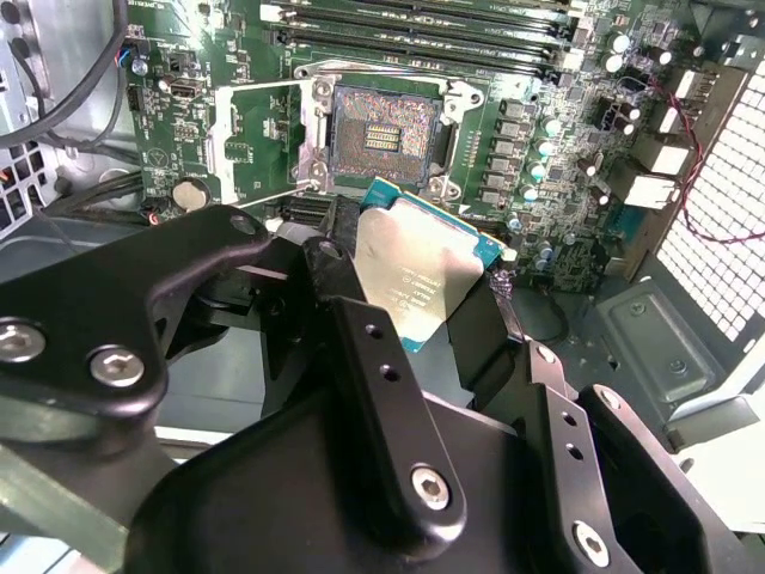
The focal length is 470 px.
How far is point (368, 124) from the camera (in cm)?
26.4
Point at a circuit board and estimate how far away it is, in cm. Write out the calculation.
Position in the image: (271, 107)
Edges: (139, 145), (630, 145)
Span in the image = 630 - 139 = 491 px
Actual span: about 28.6 cm
Distance = focal length * actual span / span in the image = 470 * 28.6 / 491 = 27.4 cm
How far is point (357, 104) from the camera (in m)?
0.26
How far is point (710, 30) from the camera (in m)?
0.23
